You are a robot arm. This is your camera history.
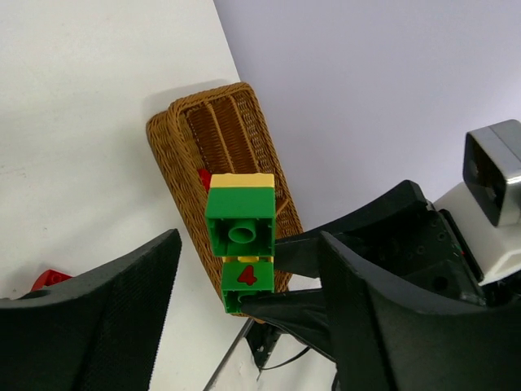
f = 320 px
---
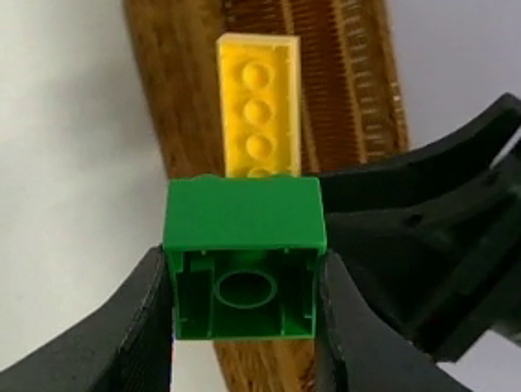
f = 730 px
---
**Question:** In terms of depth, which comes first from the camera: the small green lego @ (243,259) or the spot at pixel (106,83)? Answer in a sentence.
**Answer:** Of the small green lego @ (243,259) and the spot at pixel (106,83), the shallower in depth is the small green lego @ (243,259).

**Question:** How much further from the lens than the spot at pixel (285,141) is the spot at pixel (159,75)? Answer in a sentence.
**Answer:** How much farther the spot at pixel (159,75) is than the spot at pixel (285,141) from the camera: 301 mm.

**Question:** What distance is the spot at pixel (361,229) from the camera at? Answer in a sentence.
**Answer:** Relative to the camera, the spot at pixel (361,229) sits at a depth of 277 mm.

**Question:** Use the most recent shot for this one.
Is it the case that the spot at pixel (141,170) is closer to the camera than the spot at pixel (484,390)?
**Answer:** Yep

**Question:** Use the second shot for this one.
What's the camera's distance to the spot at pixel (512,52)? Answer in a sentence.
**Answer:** The scene depth at the spot at pixel (512,52) is 737 mm.

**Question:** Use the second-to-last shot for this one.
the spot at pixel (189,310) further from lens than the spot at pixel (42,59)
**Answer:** Yep

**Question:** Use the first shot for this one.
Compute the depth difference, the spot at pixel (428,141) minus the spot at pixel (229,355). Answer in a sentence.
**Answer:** The extra depth of the spot at pixel (428,141) over the spot at pixel (229,355) is 151 mm.

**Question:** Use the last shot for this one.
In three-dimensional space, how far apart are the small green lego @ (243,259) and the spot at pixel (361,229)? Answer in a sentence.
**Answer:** As the crow flies, the small green lego @ (243,259) to the spot at pixel (361,229) is 144 mm.

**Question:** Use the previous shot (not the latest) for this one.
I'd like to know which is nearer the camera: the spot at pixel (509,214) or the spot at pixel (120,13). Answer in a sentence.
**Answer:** Of the spot at pixel (509,214) and the spot at pixel (120,13), the lower depth value goes to the spot at pixel (509,214).

